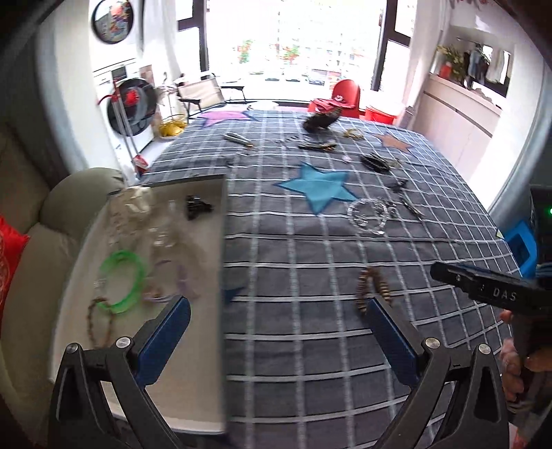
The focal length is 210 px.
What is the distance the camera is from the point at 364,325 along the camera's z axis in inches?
7.30

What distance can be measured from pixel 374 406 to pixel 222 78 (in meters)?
2.422

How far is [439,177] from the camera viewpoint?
15.21 inches

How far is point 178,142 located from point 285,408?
1.730ft

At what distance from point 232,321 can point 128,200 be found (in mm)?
199

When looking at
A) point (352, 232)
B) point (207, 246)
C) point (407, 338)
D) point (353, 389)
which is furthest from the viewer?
point (352, 232)

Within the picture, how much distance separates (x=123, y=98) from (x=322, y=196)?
66.42 inches

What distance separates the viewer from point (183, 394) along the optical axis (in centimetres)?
13.4

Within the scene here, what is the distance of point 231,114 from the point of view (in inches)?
21.68

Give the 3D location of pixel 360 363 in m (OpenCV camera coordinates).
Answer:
(0.075, 0.117, 0.161)

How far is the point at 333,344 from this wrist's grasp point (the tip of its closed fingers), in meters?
0.094

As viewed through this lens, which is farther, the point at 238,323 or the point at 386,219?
the point at 386,219

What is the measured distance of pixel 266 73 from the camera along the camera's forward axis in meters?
1.659

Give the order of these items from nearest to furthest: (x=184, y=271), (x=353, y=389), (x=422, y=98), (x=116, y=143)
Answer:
(x=353, y=389), (x=184, y=271), (x=116, y=143), (x=422, y=98)

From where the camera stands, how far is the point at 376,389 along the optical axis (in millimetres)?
143

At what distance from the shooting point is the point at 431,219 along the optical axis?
288 mm

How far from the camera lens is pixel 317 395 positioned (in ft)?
0.469

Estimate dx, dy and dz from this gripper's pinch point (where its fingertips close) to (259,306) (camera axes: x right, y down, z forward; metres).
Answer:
(-0.017, 0.033, 0.067)

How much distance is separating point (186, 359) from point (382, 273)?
226mm

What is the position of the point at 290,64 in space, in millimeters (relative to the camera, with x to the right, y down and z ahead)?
(118, -1681, 1579)

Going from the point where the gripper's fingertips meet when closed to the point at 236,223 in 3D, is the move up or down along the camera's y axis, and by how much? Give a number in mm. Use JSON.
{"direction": "up", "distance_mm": 51}

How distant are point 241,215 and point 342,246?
0.438 feet

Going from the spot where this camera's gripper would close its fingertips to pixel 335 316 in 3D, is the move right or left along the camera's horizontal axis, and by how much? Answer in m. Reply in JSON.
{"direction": "right", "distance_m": 0.056}

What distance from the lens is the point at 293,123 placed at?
0.500 metres

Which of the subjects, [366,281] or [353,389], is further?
[366,281]

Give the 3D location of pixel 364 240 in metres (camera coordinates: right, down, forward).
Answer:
(0.110, 0.005, 0.255)
